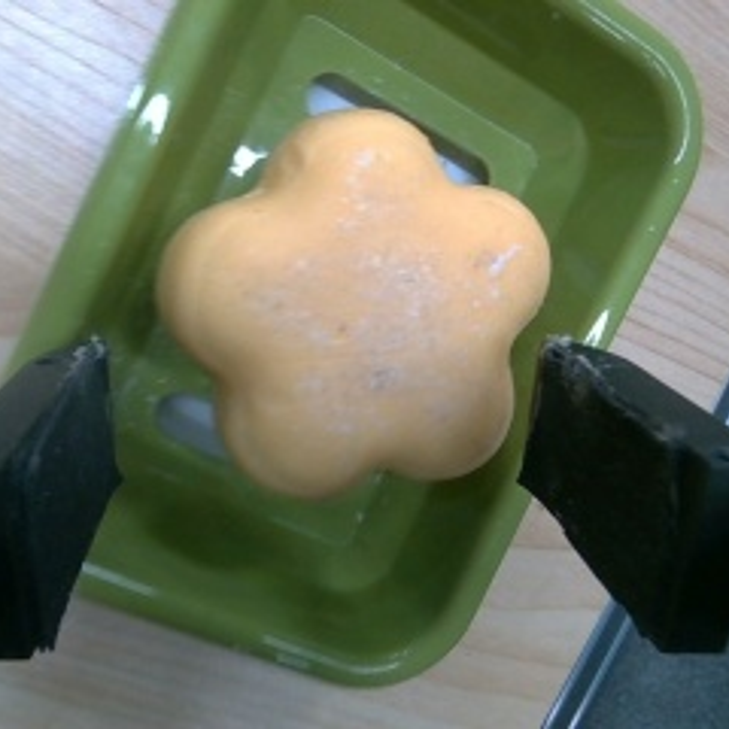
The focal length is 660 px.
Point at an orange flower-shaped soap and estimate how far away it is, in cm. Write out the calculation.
Pixel: (356, 299)
Opposite edges: (226, 436), (507, 194)
Apparent size = sqrt((507 - 226)**2 + (436 - 194)**2) = 371 px
Real size ~ 5.8 cm
Distance from the camera = focal length * real size / apparent size = 660 * 5.8 / 371 = 10.3 cm
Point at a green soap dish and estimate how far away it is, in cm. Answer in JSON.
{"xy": [615, 92], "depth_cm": 12.3}
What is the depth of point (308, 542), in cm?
14.4
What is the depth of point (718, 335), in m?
0.17
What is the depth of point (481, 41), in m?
0.13
